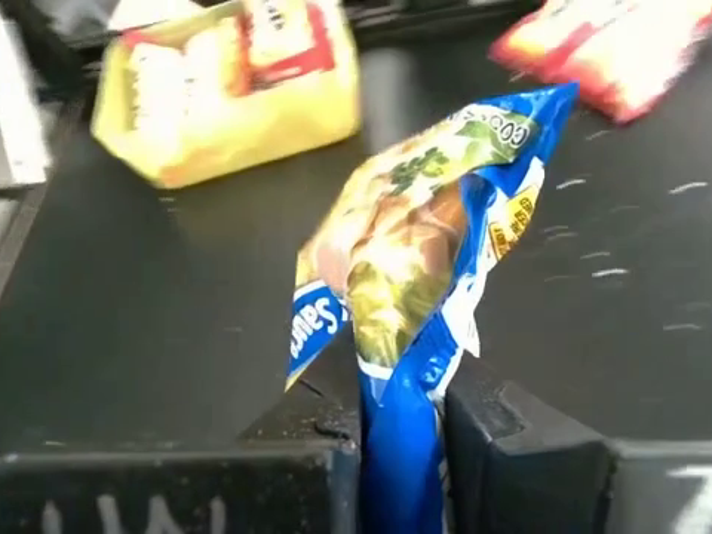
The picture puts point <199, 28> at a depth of 38.1 centimetres.
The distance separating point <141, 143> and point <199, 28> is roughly 11.4 centimetres.
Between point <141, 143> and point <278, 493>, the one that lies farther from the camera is point <141, 143>.
